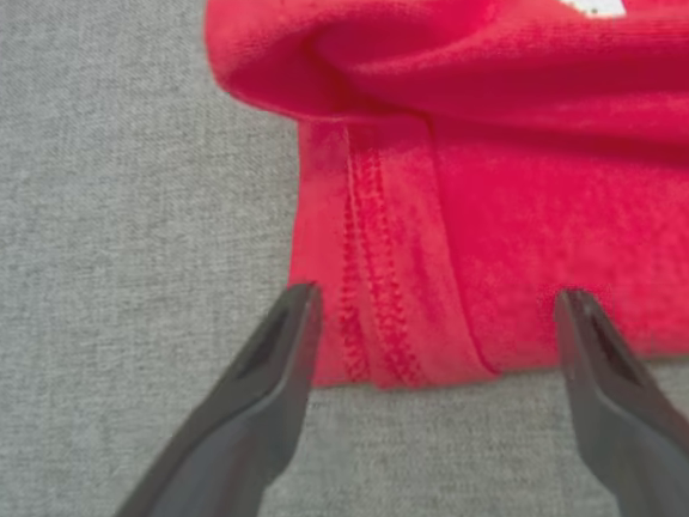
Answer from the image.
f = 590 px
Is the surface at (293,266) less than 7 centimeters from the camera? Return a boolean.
false
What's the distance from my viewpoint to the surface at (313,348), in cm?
9.9
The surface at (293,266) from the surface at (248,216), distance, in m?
0.020
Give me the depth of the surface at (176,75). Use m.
0.158
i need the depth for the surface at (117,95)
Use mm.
162
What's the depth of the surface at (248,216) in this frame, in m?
0.141
